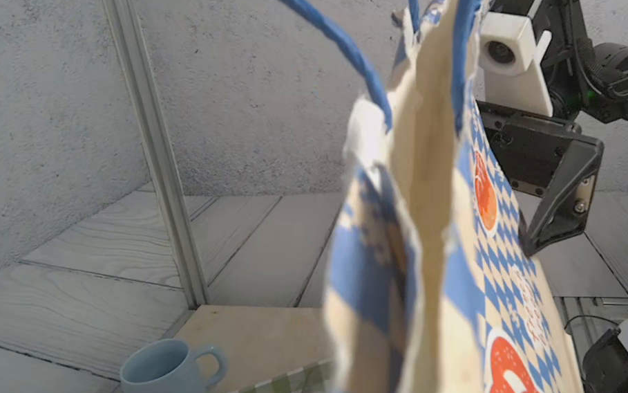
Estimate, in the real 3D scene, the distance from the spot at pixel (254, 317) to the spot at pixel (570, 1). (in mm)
750 millimeters.
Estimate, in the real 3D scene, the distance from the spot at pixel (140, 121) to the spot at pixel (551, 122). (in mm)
728 millimeters.
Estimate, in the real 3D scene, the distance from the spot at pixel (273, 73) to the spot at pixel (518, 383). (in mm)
728 millimeters.
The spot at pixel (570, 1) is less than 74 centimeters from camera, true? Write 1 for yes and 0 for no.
1
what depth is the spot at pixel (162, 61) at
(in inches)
34 inches.
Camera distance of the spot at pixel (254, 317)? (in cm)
92 centimeters.
